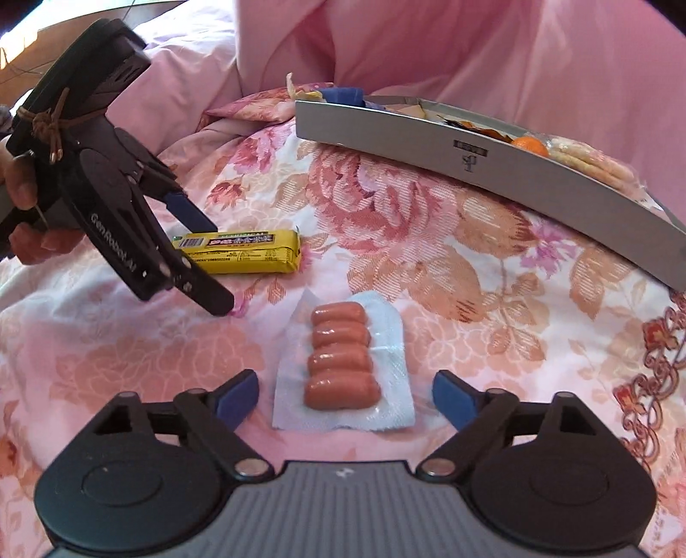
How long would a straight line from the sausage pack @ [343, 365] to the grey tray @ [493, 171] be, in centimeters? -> 15.0
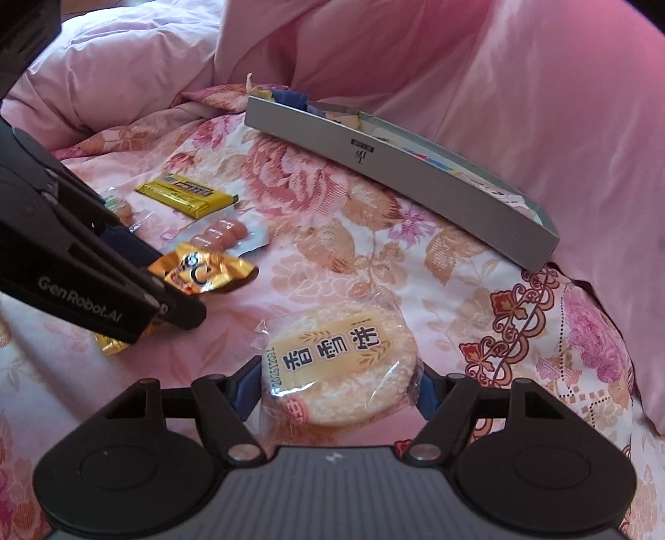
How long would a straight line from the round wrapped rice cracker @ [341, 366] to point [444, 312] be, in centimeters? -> 14.5
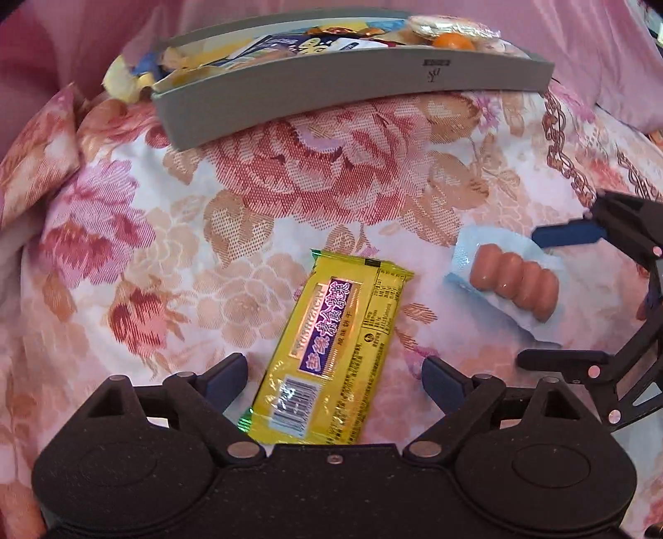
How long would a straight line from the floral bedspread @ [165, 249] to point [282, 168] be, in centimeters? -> 8.3
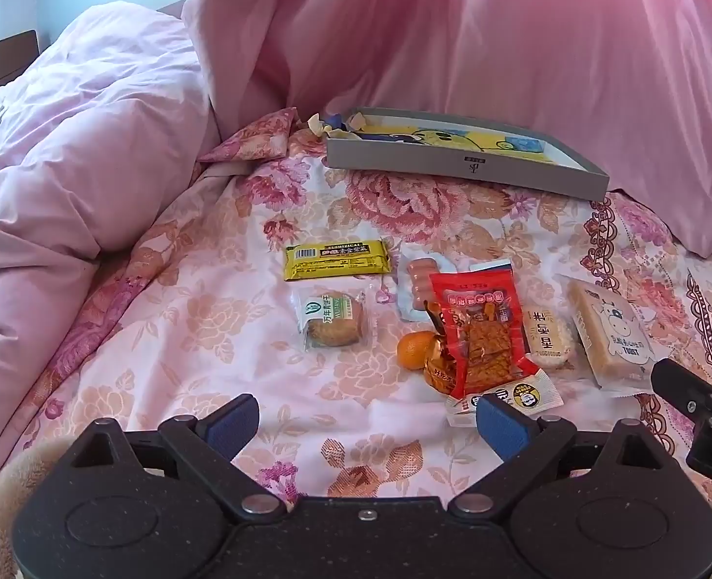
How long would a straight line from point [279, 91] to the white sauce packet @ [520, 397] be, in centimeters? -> 54.0
